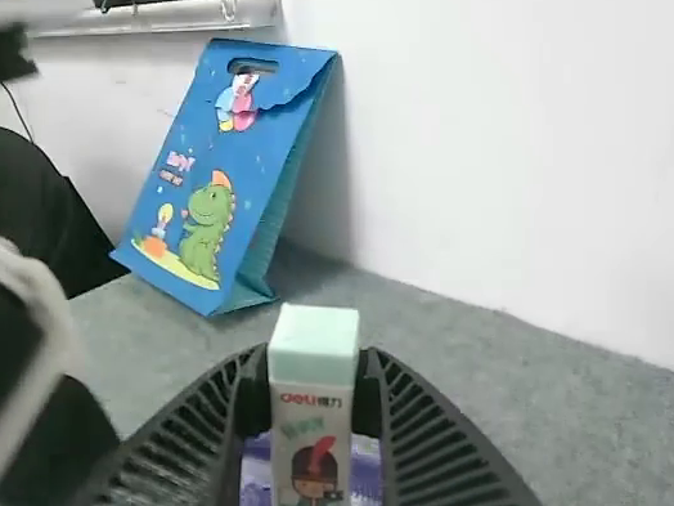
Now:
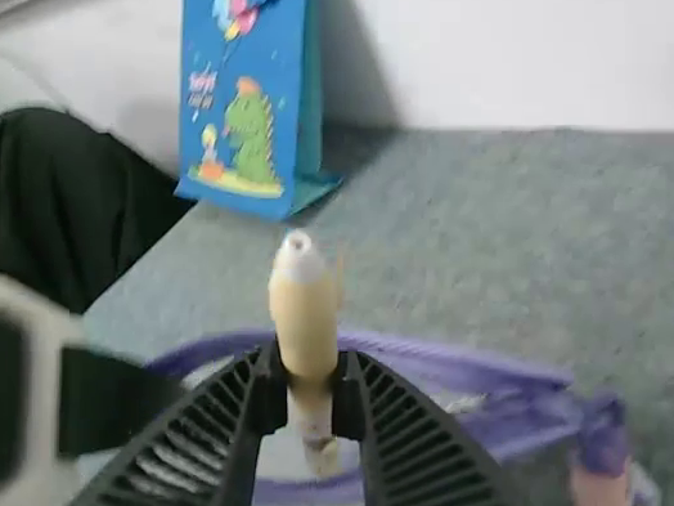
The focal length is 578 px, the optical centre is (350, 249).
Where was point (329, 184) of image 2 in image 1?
[265, 296]
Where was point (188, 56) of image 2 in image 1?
[176, 133]
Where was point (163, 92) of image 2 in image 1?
[134, 159]
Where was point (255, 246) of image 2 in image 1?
[168, 333]
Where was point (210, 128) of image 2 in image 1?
[168, 206]
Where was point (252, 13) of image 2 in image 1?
[252, 116]
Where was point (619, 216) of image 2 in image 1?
[536, 412]
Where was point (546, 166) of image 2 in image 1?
[478, 343]
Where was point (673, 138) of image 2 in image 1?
[599, 353]
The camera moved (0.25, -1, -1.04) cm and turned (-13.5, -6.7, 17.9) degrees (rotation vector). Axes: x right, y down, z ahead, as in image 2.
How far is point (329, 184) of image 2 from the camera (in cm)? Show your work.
In image 1: (265, 296)
Lens distortion: small
Corrected for the turn = (265, 296) rotated by (13.5, 6.7, -17.9) degrees = (329, 175)
Parallax in y = 175 - 184 = -9 px, too small to triangulate
Estimated depth: about 55.1 cm
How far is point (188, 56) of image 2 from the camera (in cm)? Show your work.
In image 1: (176, 133)
Lens distortion: small
Corrected for the turn = (176, 133) rotated by (13.5, 6.7, -17.9) degrees = (188, 43)
Parallax in y = 43 - 56 = -13 px
Pixels from centre = 43 - 249 = -206 px
Depth = (focal length * move down - pixels from centre * move ahead) / parallax = (578 * (-1) - (-206) * (-1.04)) / (-13) = (-578 - 214.24) / (-13) = -792.24 / (-13) = 60.9 cm
